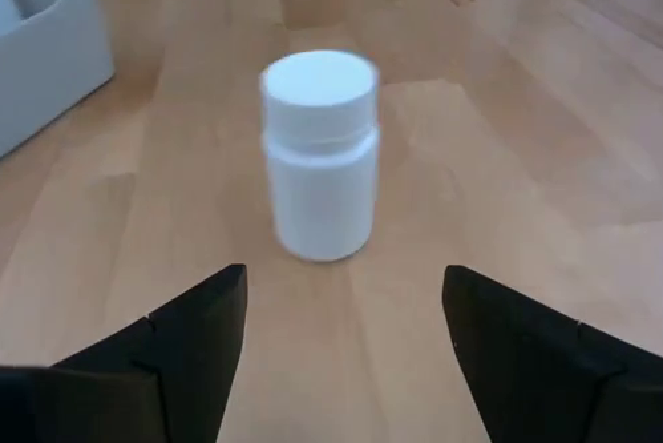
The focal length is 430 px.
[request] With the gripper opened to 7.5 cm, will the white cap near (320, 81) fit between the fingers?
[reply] yes
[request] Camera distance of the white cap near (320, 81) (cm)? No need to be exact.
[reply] 13 cm
